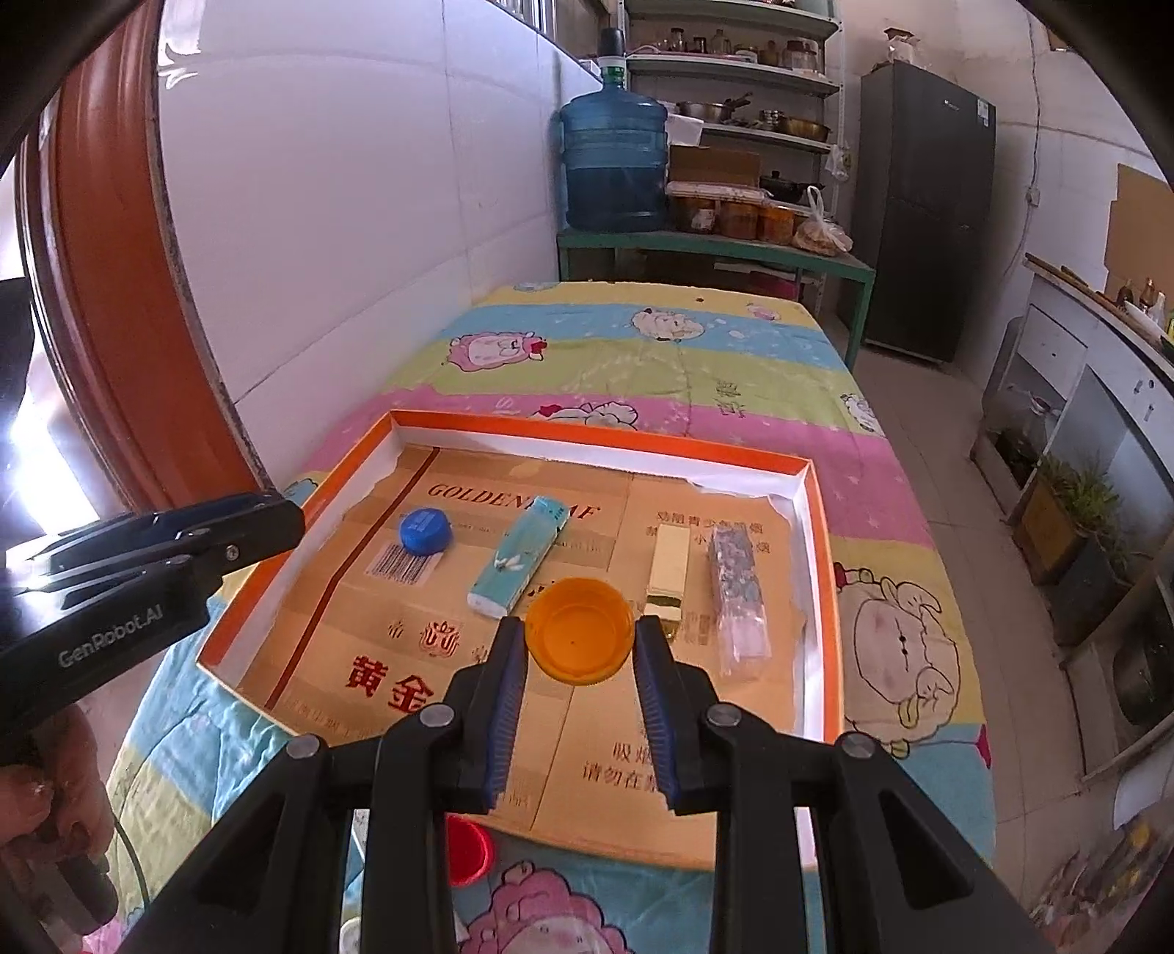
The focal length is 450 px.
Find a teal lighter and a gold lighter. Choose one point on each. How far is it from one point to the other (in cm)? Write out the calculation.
Teal lighter: pixel (521, 553), depth ≈ 23.4 cm
Gold lighter: pixel (670, 569), depth ≈ 21.7 cm
Difference across the image ≈ 7.5 cm
Depth difference = 23.4 − 21.7 = 1.7 cm
Distance = √(difference across the image² + depth difference²) = √(7.5² + 1.7²) = 7.7 cm
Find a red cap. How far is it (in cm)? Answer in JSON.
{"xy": [465, 851], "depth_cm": 13.5}
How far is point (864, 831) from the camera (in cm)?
4.5
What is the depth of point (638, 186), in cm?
90.4
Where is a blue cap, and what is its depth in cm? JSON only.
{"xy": [424, 529], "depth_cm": 24.5}
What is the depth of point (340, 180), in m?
0.303
